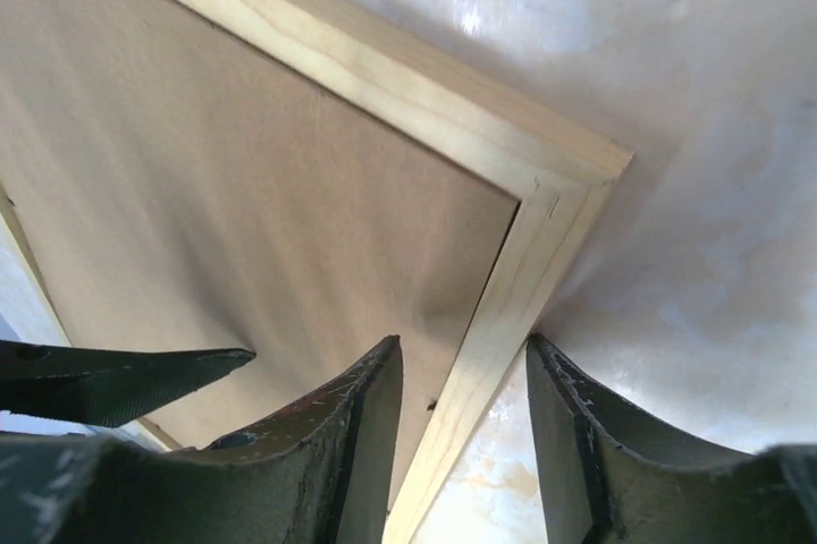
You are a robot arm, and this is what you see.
[request] Lateral offset, tool tip to the brown board at 242,220? No need to be exact.
[reply] Left: 85 mm.
[request] Along the approach axis only, how far from the fingertips to the brown board at 242,220? No need to be exact.
[reply] 54 mm.
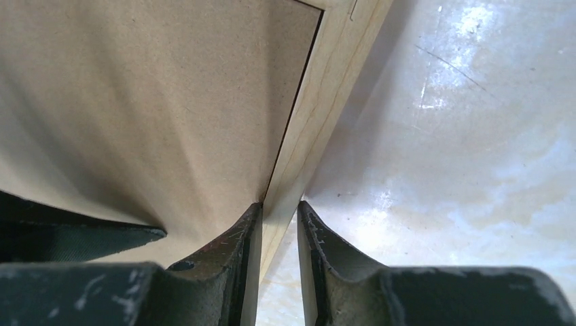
[request] Lateral offset, tool tip to the brown board at 149,85? No need to be exact.
[reply] Left: 52 mm.
[request] Along the approach axis only, how far from the fingertips to the brown board at 149,85? No need to be exact.
[reply] 19 mm.
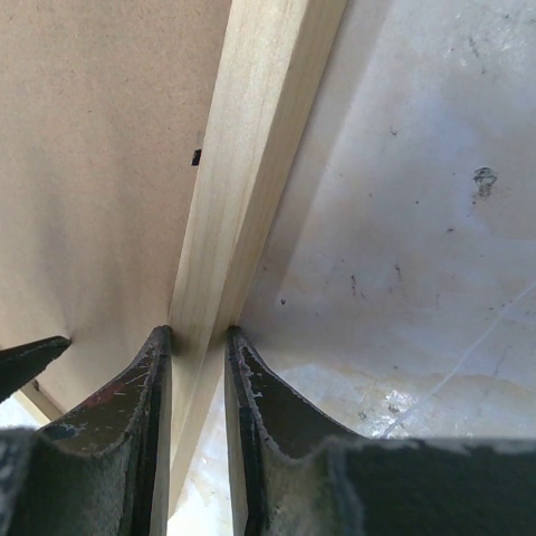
[request] Lateral offset, tool tip to the brown board at 7,114? No need to be exact.
[reply] Left: 69 mm.
[request] Along the approach axis only, how far from the fingertips to the brown board at 7,114? No need to be exact.
[reply] 70 mm.
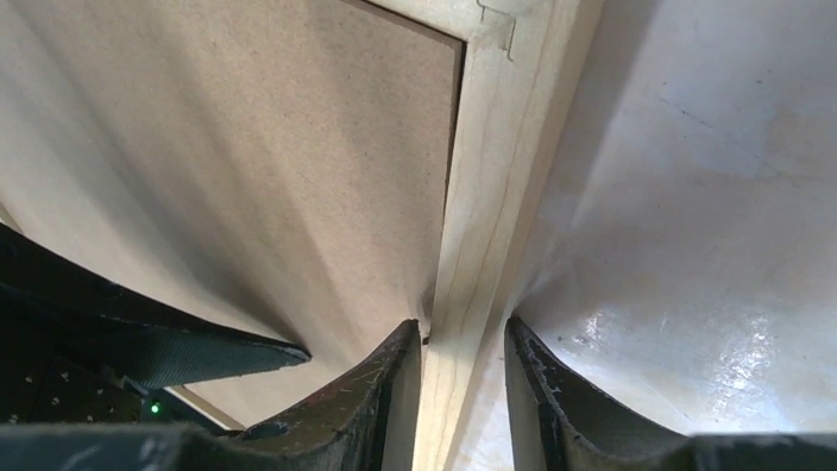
[request] Lateral offset, tool tip to the brown board at 215,107? No need to be exact.
[reply] Left: 65 mm.
[request] Along the approach axis only, how far from the fingertips to the brown board at 215,107? No need to be exact.
[reply] 37 mm.
